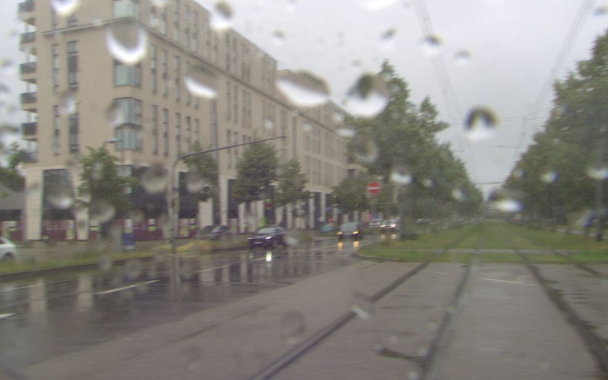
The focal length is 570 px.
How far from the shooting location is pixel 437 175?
50203 millimetres

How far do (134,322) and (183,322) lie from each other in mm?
818

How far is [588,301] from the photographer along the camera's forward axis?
35.3 ft

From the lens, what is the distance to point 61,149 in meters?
53.5

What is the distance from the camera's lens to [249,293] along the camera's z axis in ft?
39.2

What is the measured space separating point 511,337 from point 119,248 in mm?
26152

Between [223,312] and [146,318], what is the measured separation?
1.28 metres

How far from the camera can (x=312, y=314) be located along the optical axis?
8.97m

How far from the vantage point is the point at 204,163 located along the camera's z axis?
35956 millimetres

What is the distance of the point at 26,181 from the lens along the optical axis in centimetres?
5580

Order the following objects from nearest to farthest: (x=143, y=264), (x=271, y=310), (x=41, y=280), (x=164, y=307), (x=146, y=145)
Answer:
(x=271, y=310) → (x=164, y=307) → (x=41, y=280) → (x=143, y=264) → (x=146, y=145)

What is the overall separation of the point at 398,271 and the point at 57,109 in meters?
47.1

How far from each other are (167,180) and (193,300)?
47.6 m

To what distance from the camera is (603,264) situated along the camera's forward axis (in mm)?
19155

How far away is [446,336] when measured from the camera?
7635 millimetres

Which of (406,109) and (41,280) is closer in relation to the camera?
(41,280)

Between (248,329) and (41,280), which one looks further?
(41,280)

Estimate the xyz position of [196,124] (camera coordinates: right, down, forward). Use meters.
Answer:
(-12.12, -6.92, 62.89)

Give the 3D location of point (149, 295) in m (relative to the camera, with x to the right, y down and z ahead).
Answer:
(-3.41, 2.21, 12.11)

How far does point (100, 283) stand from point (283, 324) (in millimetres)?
20158

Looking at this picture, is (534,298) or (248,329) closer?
(248,329)

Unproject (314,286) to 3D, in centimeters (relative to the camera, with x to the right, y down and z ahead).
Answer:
(21, 216, 1321)

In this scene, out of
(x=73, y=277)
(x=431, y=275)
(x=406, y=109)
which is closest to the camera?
(x=431, y=275)
